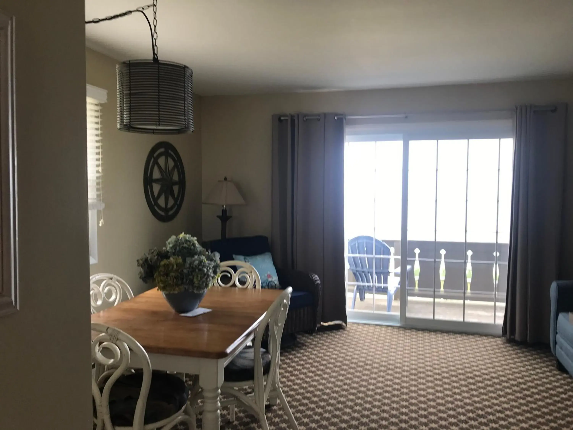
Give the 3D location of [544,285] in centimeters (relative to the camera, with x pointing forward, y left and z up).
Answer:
(429, -238, -65)

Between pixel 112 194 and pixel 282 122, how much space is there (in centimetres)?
197

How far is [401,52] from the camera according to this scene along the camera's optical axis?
344cm

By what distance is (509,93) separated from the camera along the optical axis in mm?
4391

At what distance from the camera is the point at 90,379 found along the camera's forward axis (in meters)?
1.07

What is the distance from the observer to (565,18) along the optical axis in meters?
2.76

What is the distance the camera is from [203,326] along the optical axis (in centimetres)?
237

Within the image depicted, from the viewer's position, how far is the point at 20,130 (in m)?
0.84

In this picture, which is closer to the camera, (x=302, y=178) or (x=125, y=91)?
(x=125, y=91)

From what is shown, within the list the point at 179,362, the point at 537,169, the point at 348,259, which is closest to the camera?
the point at 179,362

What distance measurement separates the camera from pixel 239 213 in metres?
5.17

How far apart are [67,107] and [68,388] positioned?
0.59m

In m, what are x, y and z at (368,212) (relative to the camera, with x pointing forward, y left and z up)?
(4.97, -0.88, 0.03)

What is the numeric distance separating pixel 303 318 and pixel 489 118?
8.53 feet

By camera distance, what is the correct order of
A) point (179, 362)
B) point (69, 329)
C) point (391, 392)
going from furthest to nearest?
point (391, 392)
point (179, 362)
point (69, 329)

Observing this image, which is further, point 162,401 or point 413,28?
point 413,28

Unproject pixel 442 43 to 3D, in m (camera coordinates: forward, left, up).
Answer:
(3.22, -1.08, 1.19)

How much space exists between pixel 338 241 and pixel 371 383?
64.6 inches

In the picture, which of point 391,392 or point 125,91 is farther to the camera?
point 391,392

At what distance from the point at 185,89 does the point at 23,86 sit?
4.44 ft

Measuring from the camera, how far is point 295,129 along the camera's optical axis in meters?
4.80

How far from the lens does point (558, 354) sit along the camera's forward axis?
3.72 meters

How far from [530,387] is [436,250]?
166cm
